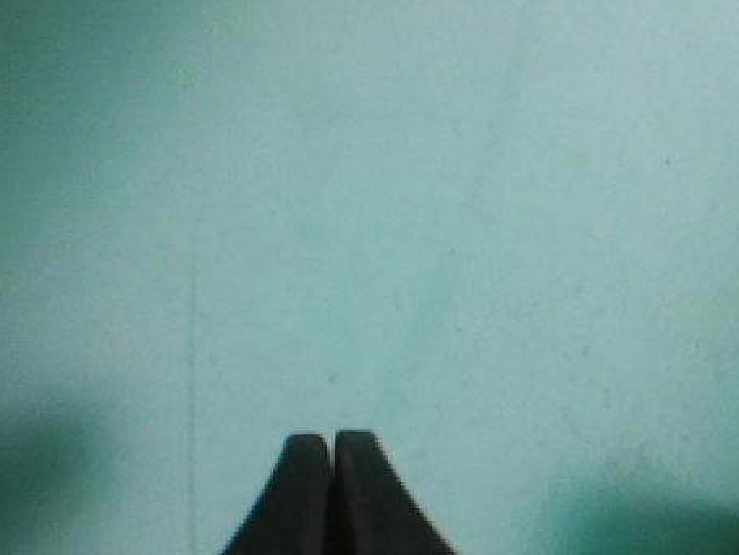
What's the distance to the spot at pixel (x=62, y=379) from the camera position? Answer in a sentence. That's 0.171 m.
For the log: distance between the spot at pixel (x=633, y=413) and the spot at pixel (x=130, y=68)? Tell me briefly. Roughly 0.204 m.
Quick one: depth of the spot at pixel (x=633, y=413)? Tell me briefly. Maybe 0.287 m.
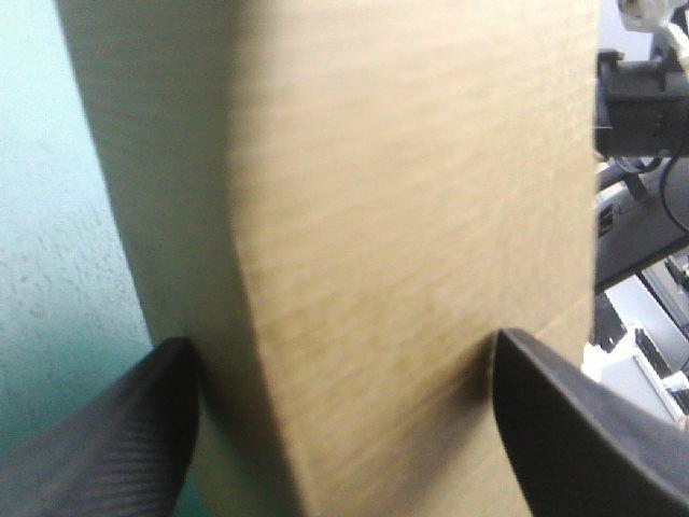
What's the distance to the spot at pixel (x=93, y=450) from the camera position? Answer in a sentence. That's 0.075 m.
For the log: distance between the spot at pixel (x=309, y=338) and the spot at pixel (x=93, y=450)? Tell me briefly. Roughly 0.034 m.
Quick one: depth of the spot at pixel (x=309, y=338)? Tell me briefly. Maybe 0.088 m.
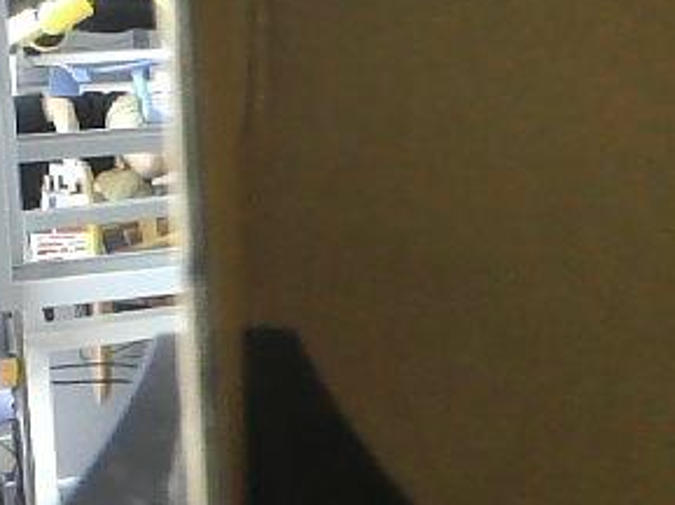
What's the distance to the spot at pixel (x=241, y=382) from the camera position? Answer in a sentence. That's 0.105 m.
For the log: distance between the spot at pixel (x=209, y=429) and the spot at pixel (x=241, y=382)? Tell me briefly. Roughly 0.009 m.
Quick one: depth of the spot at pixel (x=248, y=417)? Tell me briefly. Maybe 0.100 m.
